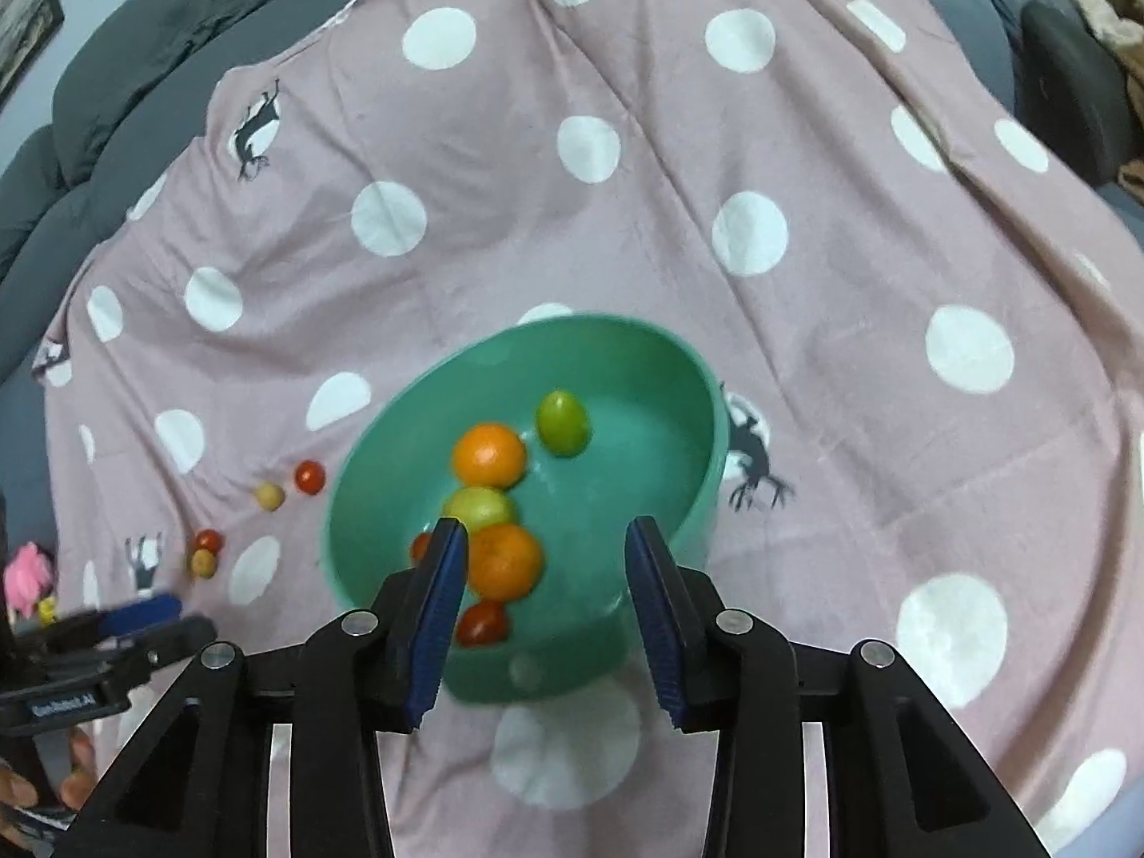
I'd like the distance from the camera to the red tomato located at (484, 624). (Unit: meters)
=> roughly 0.218 meters
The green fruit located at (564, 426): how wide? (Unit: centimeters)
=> roughly 3.2 centimeters
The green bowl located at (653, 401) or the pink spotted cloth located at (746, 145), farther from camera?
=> the pink spotted cloth
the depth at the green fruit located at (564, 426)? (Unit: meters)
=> roughly 0.292 meters
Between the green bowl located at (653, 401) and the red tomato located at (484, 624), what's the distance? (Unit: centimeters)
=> roughly 15.4 centimeters
